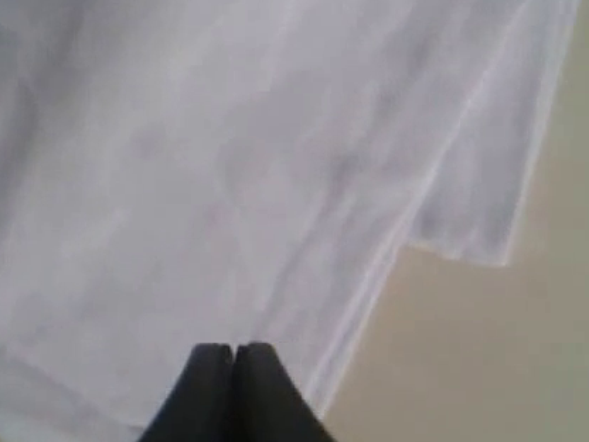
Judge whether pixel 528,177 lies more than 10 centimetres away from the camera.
yes
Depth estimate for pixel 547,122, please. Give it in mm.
It's 196 millimetres away.
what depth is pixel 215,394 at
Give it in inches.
Somewhere near 3.8 inches.
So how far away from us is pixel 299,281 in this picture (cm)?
That's 20.9 centimetres.
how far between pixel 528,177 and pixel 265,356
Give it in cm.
Straight line: 11.4 centimetres.
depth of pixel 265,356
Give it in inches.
Estimated at 4.4 inches.
